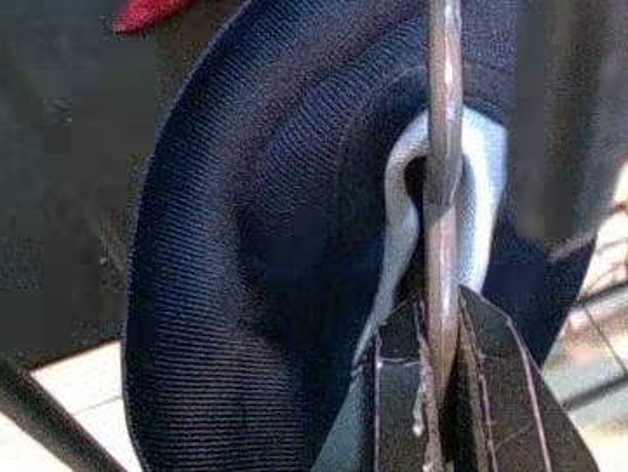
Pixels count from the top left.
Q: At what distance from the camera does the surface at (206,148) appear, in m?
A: About 0.120 m.
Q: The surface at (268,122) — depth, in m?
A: About 0.119 m.
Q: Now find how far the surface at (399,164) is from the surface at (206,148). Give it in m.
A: About 0.036 m.
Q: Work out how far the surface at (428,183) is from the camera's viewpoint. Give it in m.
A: About 0.089 m.
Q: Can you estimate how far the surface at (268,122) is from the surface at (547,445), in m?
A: About 0.071 m.
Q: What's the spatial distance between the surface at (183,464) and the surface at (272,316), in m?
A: About 0.028 m.
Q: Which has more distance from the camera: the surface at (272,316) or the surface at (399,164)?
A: The surface at (272,316).
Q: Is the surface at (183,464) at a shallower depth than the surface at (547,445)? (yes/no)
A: No.
